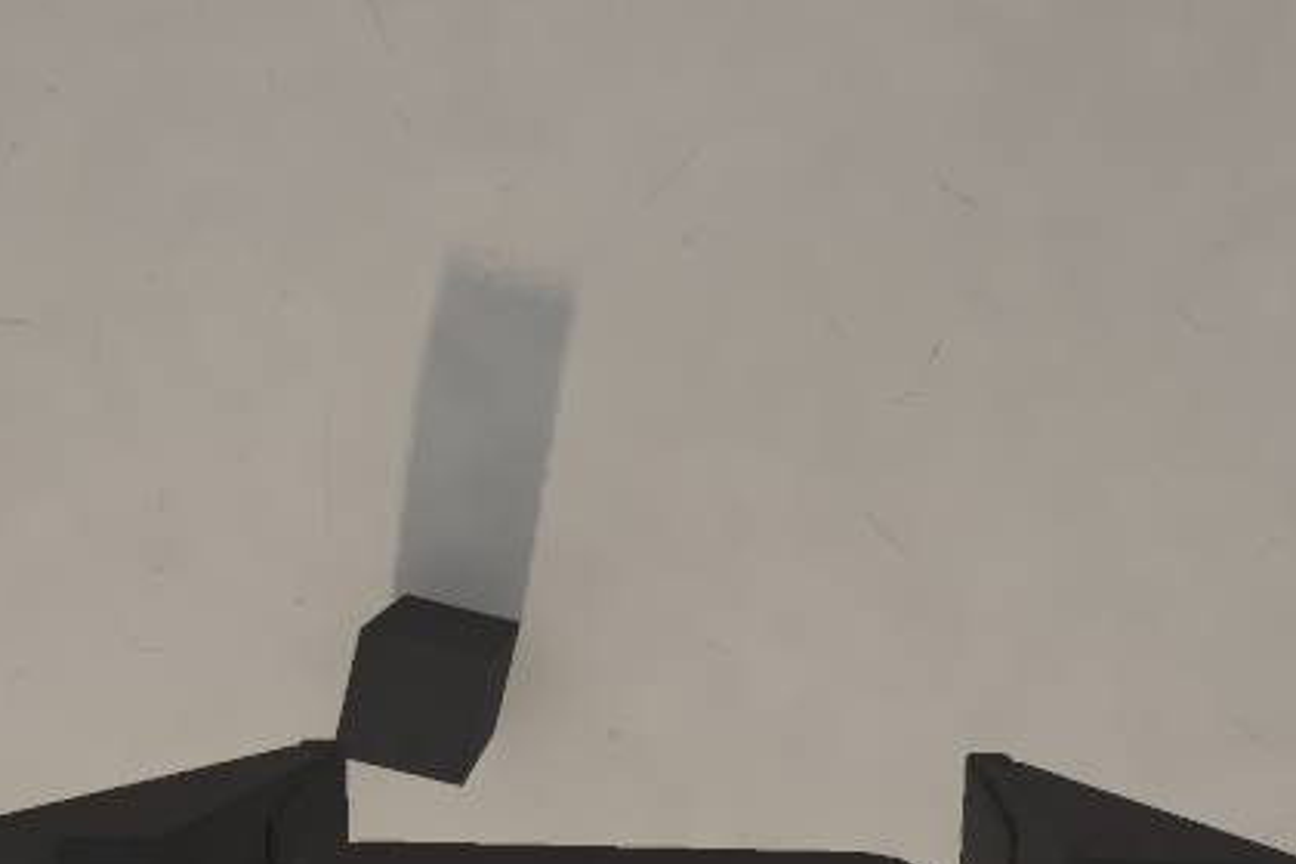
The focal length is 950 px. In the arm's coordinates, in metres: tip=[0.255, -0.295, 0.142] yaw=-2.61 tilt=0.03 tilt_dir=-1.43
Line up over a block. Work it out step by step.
Block: pixel (427, 689)
Spot straight below the gripper: (681, 627)
Error right in the image ≈ -0.054 m
Error up in the image ≈ -0.007 m
Image right, in the arm's axes = (cos(yaw), sin(yaw)) = (cos(-2.61), sin(-2.61)) = (-0.862, -0.507)
Image up, in the arm's axes = (-sin(yaw), cos(yaw)) = (0.507, -0.862)
Move = error right * image right + error up * image up = -0.054 * (-0.862, -0.507) + (-0.007) * (0.507, -0.862) = (0.043, 0.033) m
Goal = tip + move = (0.255, -0.295) + (0.043, 0.033) = (0.298, -0.262) m
Length of the move = sqrt(0.043^2 + 0.033^2) = 0.054 m
Already lined up (within 0.02 m)? 0.054 >= 0.02, so no
